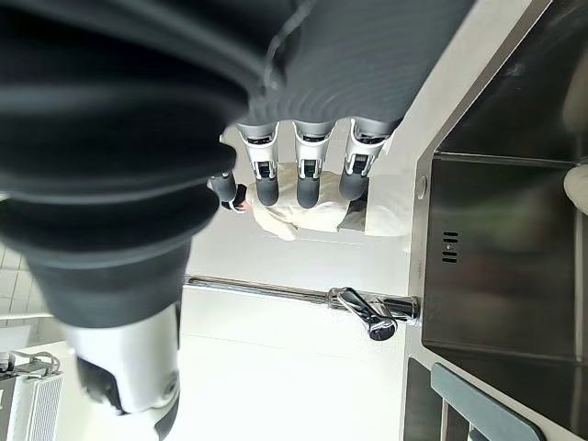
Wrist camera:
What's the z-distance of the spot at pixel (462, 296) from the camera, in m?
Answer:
0.412 m
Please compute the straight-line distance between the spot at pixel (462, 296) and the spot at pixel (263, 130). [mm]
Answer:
414 mm
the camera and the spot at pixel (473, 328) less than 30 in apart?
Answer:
Yes
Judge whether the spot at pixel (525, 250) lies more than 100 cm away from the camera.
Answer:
No
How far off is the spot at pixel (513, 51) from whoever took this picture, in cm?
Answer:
22.9 cm
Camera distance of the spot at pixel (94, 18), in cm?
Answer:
4.2 cm
